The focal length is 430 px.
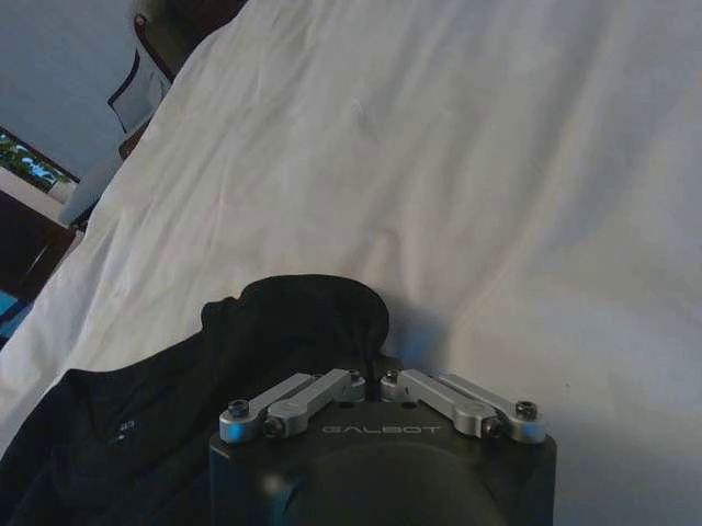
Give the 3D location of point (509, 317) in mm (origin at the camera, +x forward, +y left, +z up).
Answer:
(185, -71, -22)

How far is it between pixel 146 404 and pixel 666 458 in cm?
29.8

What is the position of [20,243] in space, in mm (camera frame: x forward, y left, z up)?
(4228, 3226, 224)

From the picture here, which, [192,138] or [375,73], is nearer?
[375,73]

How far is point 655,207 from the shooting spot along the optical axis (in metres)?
0.169

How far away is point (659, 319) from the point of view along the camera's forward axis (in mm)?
147

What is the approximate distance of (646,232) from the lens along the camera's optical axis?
166mm

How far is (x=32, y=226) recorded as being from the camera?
4.365 meters

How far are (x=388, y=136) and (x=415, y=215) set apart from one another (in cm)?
9.3

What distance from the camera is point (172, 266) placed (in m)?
0.444

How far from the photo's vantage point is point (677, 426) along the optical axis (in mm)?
129

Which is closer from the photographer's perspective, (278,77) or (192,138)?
(278,77)

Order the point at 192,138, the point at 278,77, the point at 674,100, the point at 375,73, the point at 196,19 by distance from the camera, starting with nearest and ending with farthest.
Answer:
the point at 674,100
the point at 375,73
the point at 278,77
the point at 192,138
the point at 196,19

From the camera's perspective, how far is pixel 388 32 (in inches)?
16.64

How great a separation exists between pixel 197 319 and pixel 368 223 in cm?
16.0

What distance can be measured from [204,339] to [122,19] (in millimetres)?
3621

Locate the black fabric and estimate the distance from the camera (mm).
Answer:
[306,322], 245 mm

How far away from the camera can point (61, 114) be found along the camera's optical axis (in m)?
3.568
